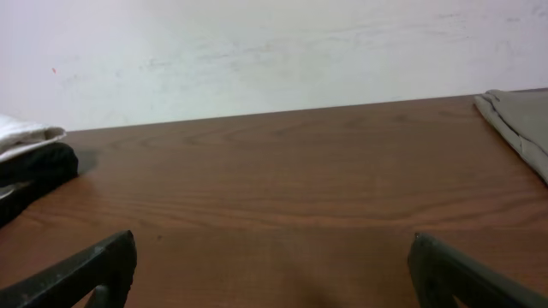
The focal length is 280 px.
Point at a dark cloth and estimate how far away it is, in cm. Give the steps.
Position in the image: (43, 168)
Opposite edges: (15, 157), (41, 195)
Span in the image = √((41 − 15)² + (195 − 157)²) = 46 px
True span ≈ 7.6 cm
Depth = focal length × true span ÷ span in the image = 280 × 7.6 ÷ 46 = 46.3 cm
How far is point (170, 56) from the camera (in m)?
0.604
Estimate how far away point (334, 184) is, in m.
0.381
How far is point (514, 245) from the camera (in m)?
0.258
